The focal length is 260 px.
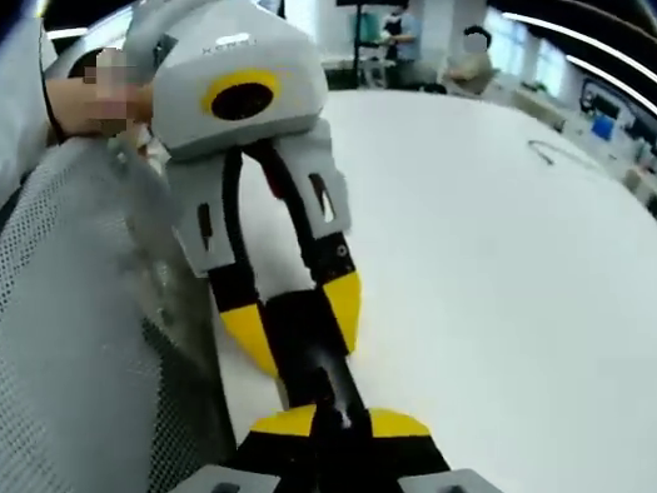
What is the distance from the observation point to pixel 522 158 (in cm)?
38.0

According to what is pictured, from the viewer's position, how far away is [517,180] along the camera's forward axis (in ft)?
1.020

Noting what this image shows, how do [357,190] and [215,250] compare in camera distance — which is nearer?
[215,250]

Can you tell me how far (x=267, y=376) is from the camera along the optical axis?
5.49 inches

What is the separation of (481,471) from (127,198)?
0.987 feet

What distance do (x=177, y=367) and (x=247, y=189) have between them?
0.201 m

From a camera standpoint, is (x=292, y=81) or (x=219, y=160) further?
(x=219, y=160)

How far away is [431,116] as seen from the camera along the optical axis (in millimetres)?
497

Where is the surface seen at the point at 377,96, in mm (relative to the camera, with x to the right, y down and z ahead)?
(123, -400, 612)

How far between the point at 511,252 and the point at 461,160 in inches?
7.30

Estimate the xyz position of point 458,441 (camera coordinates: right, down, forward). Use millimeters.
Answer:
(73, 106, 104)

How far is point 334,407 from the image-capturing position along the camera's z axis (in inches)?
4.12

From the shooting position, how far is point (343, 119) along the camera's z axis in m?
0.454

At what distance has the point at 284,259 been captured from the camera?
20.5cm

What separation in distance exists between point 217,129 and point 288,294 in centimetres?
10.1

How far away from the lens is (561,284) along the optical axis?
0.176 m

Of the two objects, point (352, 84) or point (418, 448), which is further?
point (352, 84)

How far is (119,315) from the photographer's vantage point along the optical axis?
11.8cm

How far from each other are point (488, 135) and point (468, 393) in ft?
1.704

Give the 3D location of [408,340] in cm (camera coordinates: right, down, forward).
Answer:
(5.0, 5.9, 15.3)

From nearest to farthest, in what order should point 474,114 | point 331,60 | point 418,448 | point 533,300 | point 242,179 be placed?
point 418,448 < point 533,300 < point 242,179 < point 474,114 < point 331,60

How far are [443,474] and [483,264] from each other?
0.187 m

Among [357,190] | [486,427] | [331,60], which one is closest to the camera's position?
[486,427]
